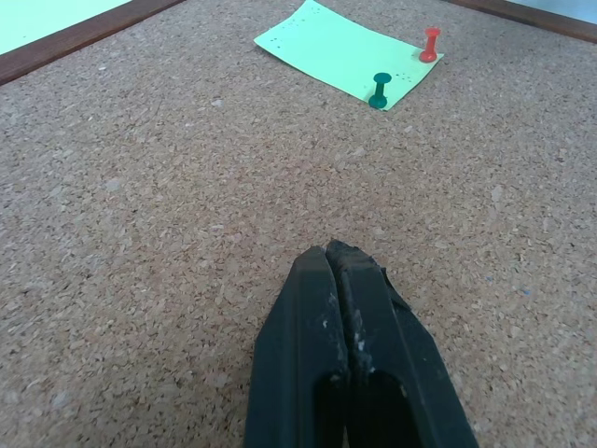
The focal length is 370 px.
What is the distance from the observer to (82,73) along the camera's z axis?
15.9 cm

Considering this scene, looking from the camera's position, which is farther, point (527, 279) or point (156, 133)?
point (156, 133)

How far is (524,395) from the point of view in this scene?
0.287ft

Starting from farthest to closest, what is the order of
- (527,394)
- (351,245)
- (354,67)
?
(354,67)
(351,245)
(527,394)

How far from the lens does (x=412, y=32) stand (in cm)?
19.5

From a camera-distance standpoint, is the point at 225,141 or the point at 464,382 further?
the point at 225,141

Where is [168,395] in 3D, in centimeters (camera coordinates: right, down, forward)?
(-3.0, 3.9, 8.4)

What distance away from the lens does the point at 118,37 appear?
0.18 metres

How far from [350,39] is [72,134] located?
134 millimetres

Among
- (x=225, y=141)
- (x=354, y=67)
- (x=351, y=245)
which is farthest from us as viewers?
(x=354, y=67)

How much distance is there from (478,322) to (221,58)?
5.99 inches

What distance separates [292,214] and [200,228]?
0.03 meters

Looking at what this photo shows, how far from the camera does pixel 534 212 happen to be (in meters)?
0.12

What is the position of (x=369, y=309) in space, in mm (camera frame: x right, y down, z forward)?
(13, 15, 67)

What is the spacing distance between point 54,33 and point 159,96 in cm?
7.6

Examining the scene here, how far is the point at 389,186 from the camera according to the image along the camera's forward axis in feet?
0.41

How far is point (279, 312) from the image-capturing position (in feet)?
0.24

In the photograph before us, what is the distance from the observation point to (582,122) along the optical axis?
6.06 inches

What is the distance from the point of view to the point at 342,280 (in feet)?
0.25

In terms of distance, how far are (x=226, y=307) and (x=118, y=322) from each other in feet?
0.09

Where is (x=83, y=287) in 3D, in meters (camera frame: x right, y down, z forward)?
(-0.058, 0.016, 0.099)

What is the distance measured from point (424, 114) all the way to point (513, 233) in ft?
0.20

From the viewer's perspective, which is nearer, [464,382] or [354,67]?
[464,382]
